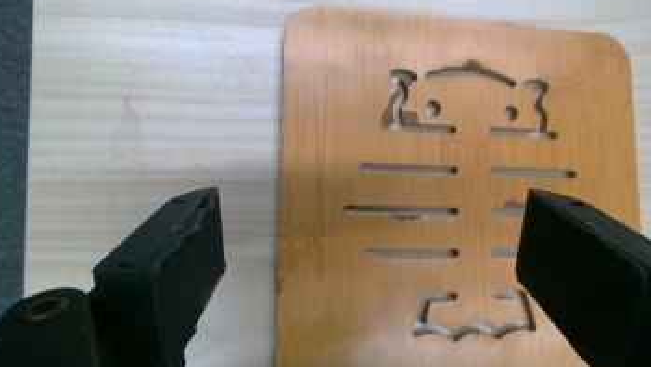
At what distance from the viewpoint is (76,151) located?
5.28 inches

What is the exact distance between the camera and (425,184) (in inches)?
5.80

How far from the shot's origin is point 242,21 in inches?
5.74

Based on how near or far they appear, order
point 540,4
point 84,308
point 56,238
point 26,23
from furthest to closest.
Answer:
1. point 26,23
2. point 540,4
3. point 56,238
4. point 84,308

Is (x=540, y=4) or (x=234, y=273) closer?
(x=234, y=273)

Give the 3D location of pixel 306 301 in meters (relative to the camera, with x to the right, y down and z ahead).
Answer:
(-0.006, 0.040, 0.137)

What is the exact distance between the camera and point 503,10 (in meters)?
0.160

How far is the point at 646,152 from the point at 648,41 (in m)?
0.048

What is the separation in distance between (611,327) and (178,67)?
141 millimetres

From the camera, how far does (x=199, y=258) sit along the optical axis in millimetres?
83

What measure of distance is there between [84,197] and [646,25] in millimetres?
230

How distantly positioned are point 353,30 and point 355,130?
3.8 cm

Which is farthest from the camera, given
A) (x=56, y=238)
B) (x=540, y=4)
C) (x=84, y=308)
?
(x=540, y=4)

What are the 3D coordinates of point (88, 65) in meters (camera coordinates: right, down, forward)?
(-0.080, -0.039, 0.137)

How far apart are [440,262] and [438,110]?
57mm

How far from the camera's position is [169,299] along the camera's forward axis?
0.069 metres

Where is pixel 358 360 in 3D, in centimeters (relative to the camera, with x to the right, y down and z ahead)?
(1.2, 6.2, 13.8)

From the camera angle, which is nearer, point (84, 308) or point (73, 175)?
point (84, 308)

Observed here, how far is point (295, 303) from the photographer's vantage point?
13.7 centimetres

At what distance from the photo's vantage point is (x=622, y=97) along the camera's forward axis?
162 millimetres

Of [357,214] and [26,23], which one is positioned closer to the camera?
[357,214]

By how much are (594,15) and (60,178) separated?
0.697 feet

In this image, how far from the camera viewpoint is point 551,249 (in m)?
0.086
